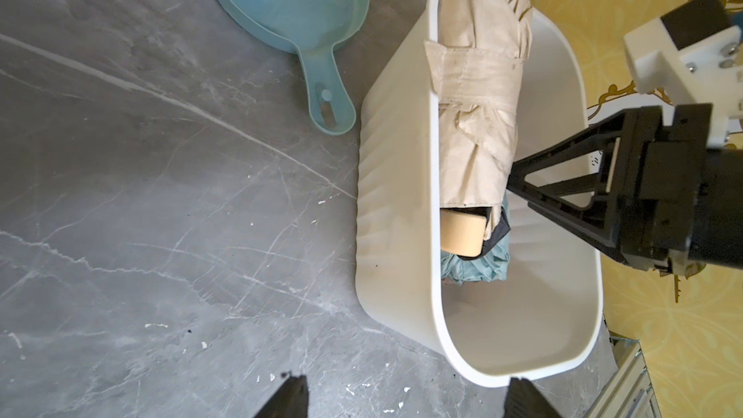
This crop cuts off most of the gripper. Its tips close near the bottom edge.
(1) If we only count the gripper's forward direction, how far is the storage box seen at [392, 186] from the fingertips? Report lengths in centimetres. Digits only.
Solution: 13.8
